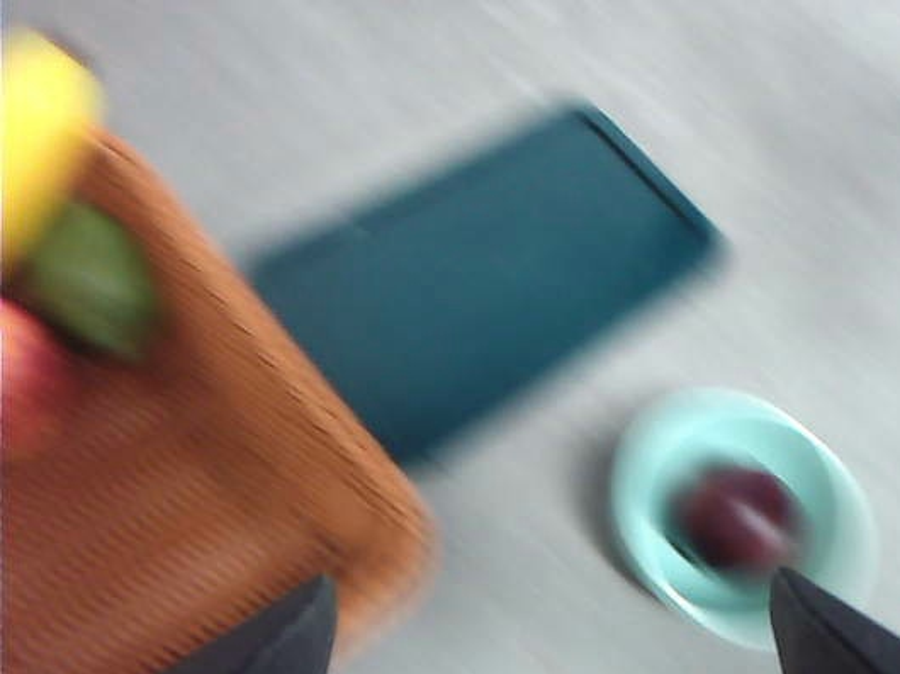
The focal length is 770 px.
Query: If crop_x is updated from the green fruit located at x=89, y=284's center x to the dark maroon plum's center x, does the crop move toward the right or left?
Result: right
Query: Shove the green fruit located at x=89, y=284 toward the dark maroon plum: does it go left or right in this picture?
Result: right
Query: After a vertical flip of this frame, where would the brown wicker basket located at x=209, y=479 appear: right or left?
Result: left
